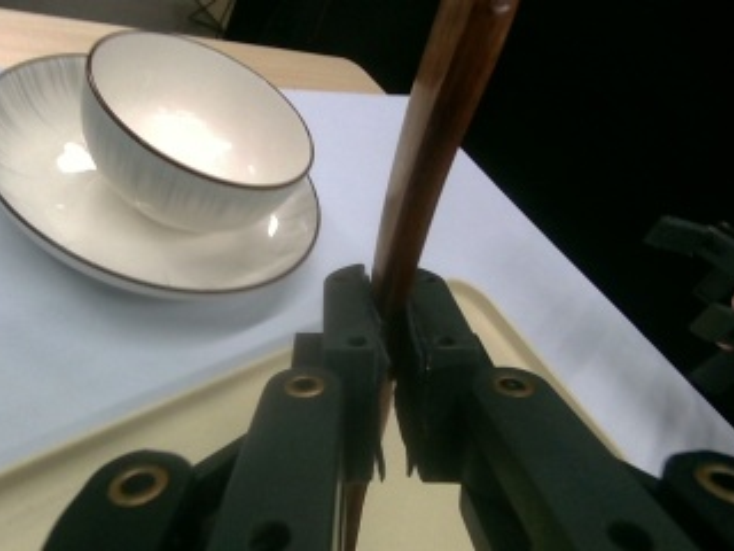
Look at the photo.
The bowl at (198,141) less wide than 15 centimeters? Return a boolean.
True
